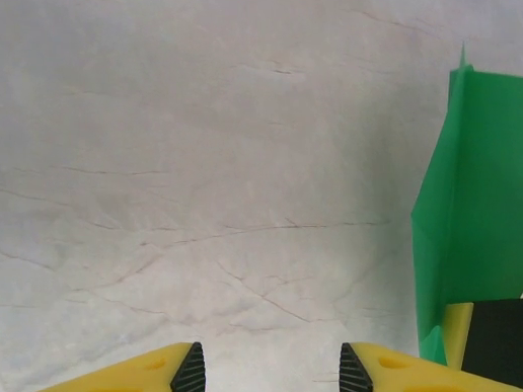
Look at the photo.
The image puts the paper plane located at (501, 191) at a depth of 18.5 centimetres.
Between the point at (228, 287) and the point at (45, 158), the more distant from the lens is the point at (228, 287).
Measured in 3D, the distance from the point at (40, 309) to the paper plane located at (501, 191) is 21.1 centimetres.
Looking at the point at (222, 203) and the point at (40, 309), what sits nearer the lens is the point at (40, 309).
The point at (44, 45) lies at roughly 16.8 centimetres from the camera.
The camera sees the point at (293, 194) at a depth of 20.8 centimetres.
